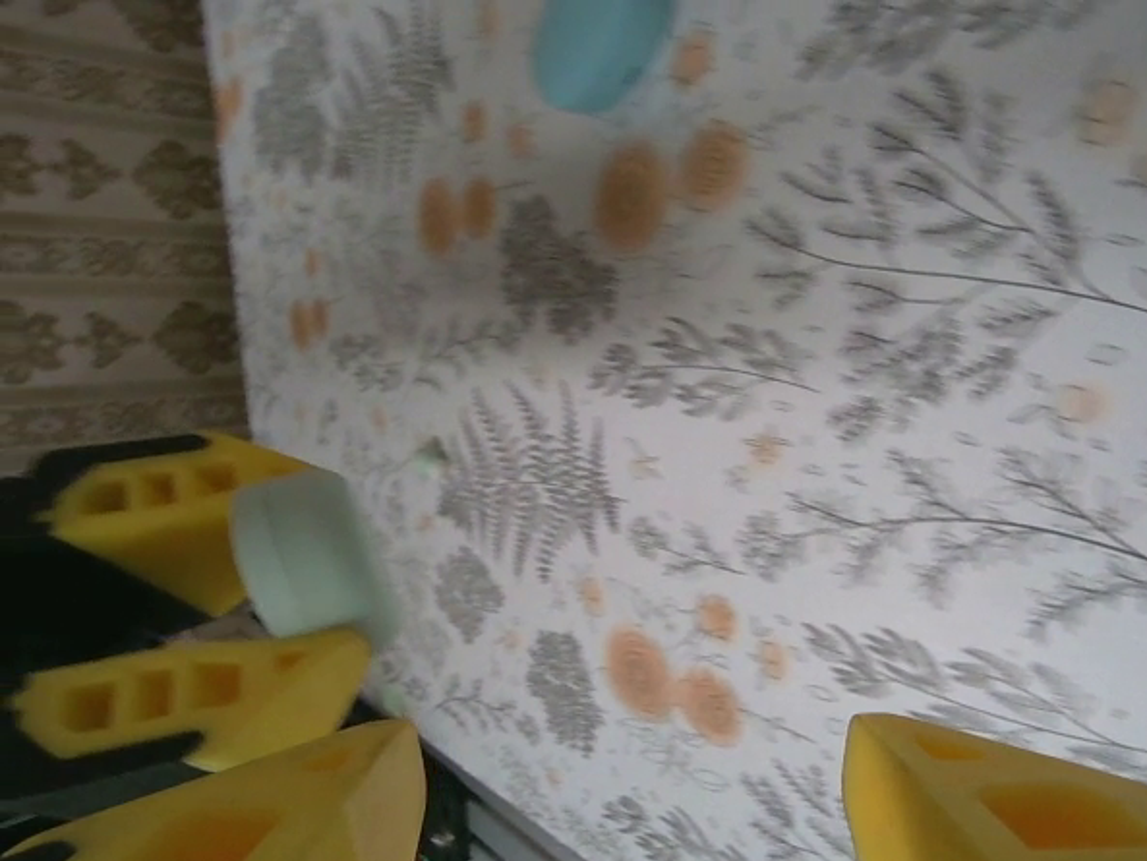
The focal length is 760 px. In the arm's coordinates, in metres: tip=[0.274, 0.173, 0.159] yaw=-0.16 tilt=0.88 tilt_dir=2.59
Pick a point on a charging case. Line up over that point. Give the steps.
Charging case: pixel (600, 49)
Where the gripper would land: (1062, 540)
Error right in the image: about -0.141 m
Error up in the image: about 0.152 m
Image right, in the arm's axes = (cos(yaw), sin(yaw)) = (cos(-0.16), sin(-0.16)) = (0.987, -0.159)
Image up, in the arm's axes = (-sin(yaw), cos(yaw)) = (0.159, 0.987)
Move = error right * image right + error up * image up = -0.141 * (0.987, -0.159) + 0.152 * (0.159, 0.987) = (-0.115, 0.172) m
New position = tip + move = (0.274, 0.173) + (-0.115, 0.172) = (0.159, 0.345) m
Distance to move = sqrt((-0.115)^2 + 0.172^2) = 0.207 m
Lined up to begin with (within 0.02 m)? 0.207 >= 0.02, so no
